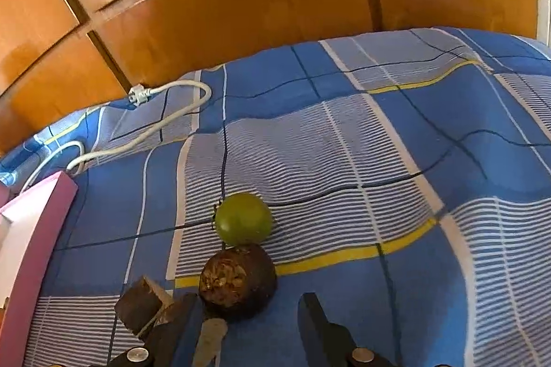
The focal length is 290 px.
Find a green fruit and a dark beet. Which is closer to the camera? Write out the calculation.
Green fruit: pixel (243, 220), depth ≈ 16.1 cm
Dark beet: pixel (238, 279), depth ≈ 14.0 cm
Depths: 14.0 < 16.1
Answer: dark beet
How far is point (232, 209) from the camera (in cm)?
16.4
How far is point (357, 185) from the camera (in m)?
0.17
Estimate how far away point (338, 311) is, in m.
0.13
